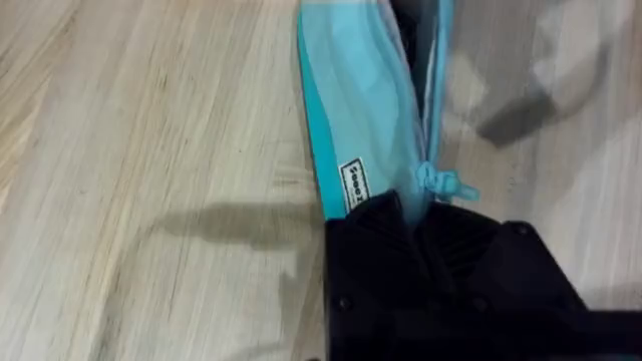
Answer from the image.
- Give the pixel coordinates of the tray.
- not found
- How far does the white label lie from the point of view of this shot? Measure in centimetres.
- roughly 21.4 cm
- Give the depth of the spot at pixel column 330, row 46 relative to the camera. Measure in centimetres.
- roughly 22.3 cm
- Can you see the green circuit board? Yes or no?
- no
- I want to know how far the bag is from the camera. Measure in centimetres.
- roughly 20.9 cm
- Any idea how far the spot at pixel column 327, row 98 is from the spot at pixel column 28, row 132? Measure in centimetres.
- roughly 22.6 cm
